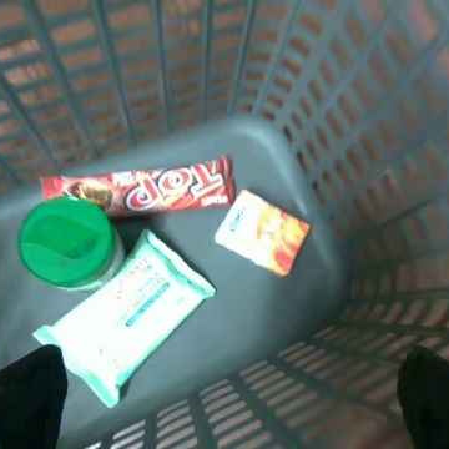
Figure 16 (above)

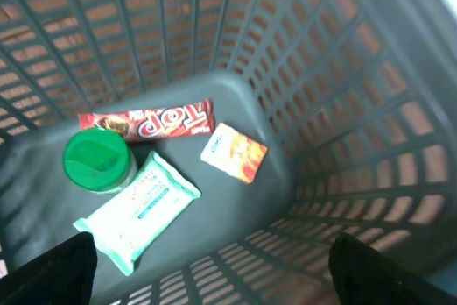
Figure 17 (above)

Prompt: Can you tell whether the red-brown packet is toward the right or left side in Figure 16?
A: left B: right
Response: A

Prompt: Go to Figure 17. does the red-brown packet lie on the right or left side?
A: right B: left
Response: B

